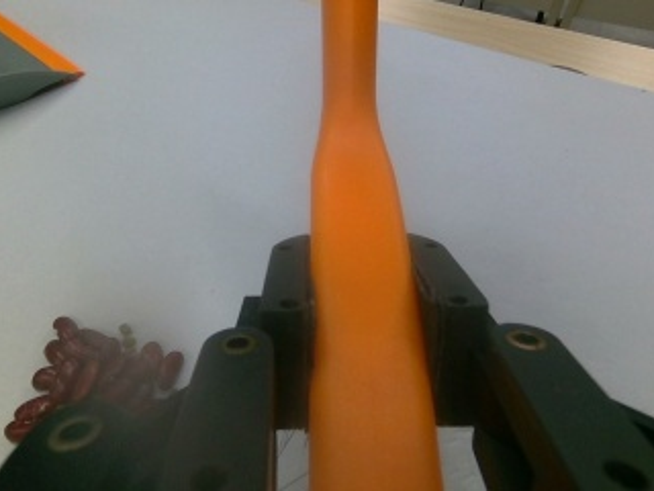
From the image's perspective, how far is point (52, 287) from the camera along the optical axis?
0.194 meters

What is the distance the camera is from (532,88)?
0.283 meters

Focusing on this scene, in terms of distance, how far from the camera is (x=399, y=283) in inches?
3.47

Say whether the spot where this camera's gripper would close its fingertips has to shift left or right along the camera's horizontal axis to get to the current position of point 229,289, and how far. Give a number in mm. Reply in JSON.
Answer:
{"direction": "left", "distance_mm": 48}

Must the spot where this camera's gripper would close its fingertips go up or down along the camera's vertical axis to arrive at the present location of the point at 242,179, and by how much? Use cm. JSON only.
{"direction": "up", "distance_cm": 4.2}

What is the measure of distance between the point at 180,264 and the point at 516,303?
0.147m

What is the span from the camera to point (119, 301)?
188mm

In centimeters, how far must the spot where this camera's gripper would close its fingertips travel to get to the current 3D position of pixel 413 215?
11.4

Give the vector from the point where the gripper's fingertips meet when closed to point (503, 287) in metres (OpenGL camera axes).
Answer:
(0.070, -0.012, -0.080)

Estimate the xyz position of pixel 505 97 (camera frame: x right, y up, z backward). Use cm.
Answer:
(11.1, 9.2, -27.8)

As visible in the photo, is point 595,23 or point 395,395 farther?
point 595,23

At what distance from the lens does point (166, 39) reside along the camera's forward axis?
0.333 meters

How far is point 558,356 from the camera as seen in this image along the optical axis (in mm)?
66

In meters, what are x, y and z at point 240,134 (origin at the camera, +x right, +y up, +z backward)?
(-0.051, 0.065, -0.259)

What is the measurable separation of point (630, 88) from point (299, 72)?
0.689 feet

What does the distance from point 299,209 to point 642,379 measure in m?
0.157

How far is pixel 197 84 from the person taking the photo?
0.960ft

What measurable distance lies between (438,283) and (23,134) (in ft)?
0.929

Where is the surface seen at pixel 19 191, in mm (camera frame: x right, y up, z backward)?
(-165, 29, -232)

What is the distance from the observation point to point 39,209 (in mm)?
223

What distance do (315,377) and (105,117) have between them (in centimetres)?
25.8

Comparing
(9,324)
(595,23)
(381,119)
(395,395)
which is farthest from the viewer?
(595,23)

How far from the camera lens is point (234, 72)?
30.1 cm

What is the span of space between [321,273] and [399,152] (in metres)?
0.172

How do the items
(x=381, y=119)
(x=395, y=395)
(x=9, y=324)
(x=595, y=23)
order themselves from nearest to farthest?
(x=395, y=395) → (x=9, y=324) → (x=381, y=119) → (x=595, y=23)

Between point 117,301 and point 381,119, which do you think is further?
point 381,119

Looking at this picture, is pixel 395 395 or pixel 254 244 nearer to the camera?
pixel 395 395
